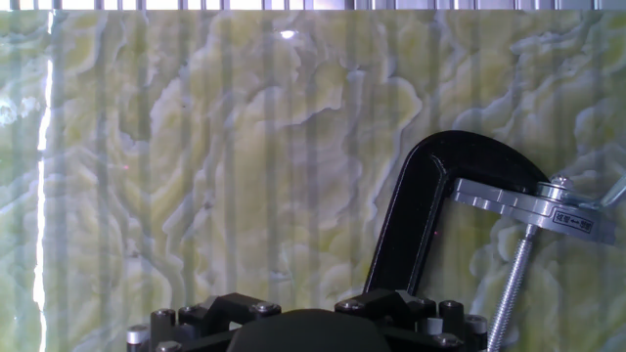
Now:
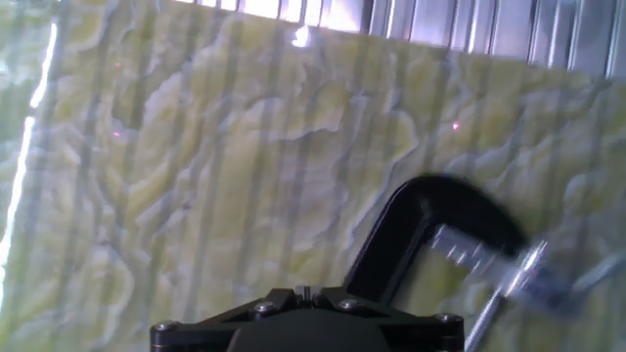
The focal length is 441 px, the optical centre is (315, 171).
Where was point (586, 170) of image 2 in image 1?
[591, 103]
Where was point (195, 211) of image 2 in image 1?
[217, 209]
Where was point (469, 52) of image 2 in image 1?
[456, 8]
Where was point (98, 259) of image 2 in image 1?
[132, 272]
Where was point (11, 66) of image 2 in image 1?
[15, 100]
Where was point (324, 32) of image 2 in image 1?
[310, 15]
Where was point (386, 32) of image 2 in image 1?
[371, 4]
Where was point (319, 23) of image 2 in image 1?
[304, 7]
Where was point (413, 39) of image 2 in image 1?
[398, 7]
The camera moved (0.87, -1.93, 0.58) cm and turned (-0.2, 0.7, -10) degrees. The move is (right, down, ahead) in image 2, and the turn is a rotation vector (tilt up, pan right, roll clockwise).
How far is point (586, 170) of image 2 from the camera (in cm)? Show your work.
Match in image 1: (591, 103)
Lens distortion: small
Corrected for the turn = (591, 103) rotated by (0.2, -0.7, 10) degrees = (591, 150)
Parallax in y = 150 − 170 = -20 px
Pixels from centre = 150 − 171 = -21 px
Depth = (focal length × move down − pixels from centre × move ahead) ÷ parallax = (441 × (-1.93) − (-21) × 0.58) ÷ (-20) = (-851.13 − (-12.18)) ÷ (-20) = -838.95 ÷ (-20) = 41.9 cm
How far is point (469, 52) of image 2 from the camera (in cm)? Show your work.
Match in image 1: (456, 8)
Lens distortion: small
Corrected for the turn = (456, 8) rotated by (0.2, -0.7, 10) degrees = (476, 33)
Parallax in y = 33 − 52 = -19 px
Pixels from centre = 33 − 171 = -138 px
Depth = (focal length × move down − pixels from centre × move ahead) ÷ parallax = (441 × (-1.93) − (-138) × 0.58) ÷ (-19) = (-851.13 − (-80.04)) ÷ (-19) = -771.09 ÷ (-19) = 40.6 cm
